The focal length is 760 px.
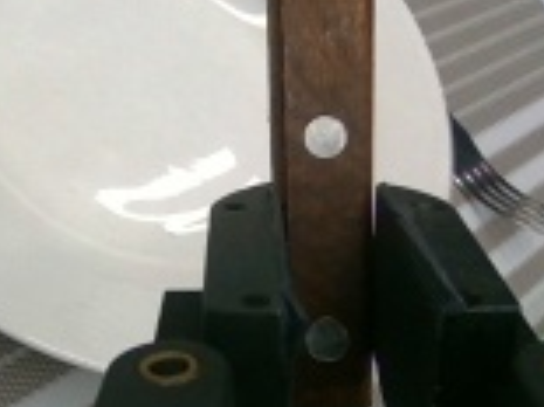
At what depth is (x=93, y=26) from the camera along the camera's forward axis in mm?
264

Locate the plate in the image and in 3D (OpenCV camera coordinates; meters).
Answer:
(36, 50), at (-0.077, -0.050, 0.249)

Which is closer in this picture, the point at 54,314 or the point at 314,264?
the point at 314,264

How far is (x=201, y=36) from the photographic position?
11.20 inches

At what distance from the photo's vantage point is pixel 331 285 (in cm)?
9.8

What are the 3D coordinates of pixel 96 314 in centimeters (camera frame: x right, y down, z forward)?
(-4.5, 2.9, 19.4)

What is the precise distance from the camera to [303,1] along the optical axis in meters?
0.095

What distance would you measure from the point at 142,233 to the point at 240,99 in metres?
0.069

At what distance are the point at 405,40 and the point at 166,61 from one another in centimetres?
9.3

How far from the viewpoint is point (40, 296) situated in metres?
0.187

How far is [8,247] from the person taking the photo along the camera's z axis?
191 mm

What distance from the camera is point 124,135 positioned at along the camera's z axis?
251 mm

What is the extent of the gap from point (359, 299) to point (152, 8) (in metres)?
0.206

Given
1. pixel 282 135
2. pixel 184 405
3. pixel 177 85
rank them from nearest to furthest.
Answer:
pixel 184 405, pixel 282 135, pixel 177 85

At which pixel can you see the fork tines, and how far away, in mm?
(503,191), 340 mm

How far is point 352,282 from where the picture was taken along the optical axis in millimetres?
98

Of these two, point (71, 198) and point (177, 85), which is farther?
point (177, 85)

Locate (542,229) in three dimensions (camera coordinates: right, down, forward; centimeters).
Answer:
(11.9, 1.2, 34.0)

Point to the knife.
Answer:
[321, 85]

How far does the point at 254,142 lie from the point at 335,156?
0.587 feet
